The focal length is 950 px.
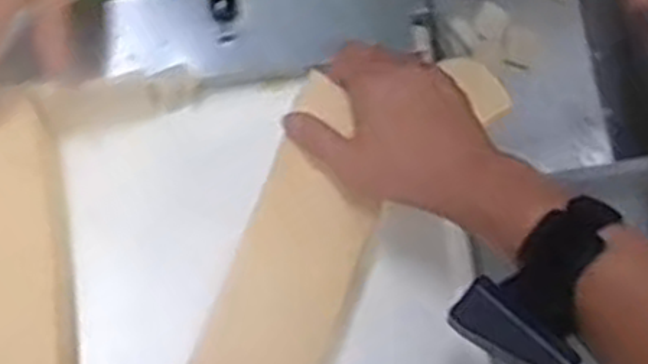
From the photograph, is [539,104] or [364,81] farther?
[539,104]

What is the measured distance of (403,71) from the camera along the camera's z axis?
0.611 meters

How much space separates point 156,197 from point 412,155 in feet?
0.690

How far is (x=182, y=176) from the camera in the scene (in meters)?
0.694

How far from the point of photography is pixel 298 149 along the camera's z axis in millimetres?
641

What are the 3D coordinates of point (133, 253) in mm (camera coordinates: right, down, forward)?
(-139, 52, 677)

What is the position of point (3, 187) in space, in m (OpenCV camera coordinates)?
(-0.212, 0.003, 0.608)

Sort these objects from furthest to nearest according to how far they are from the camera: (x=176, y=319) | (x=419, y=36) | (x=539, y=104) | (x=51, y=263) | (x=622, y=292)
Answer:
(x=539, y=104), (x=419, y=36), (x=176, y=319), (x=51, y=263), (x=622, y=292)

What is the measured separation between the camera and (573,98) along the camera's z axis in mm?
1822

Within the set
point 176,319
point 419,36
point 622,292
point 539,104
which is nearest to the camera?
point 622,292

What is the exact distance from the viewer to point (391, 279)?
668 millimetres

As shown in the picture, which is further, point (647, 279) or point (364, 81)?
point (364, 81)

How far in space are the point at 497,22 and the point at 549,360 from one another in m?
1.372

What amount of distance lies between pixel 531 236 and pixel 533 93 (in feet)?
4.352

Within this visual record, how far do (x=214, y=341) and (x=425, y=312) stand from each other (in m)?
0.155

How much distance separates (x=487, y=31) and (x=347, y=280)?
129.0 cm

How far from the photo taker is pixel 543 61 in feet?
5.988

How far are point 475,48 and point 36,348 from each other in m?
1.374

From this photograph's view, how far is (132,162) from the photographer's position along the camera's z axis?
686 mm

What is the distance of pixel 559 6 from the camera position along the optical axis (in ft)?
5.972

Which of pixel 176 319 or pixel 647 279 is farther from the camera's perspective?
pixel 176 319

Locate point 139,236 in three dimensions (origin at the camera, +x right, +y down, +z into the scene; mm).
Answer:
(-135, 39, 680)

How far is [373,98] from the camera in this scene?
1.959ft
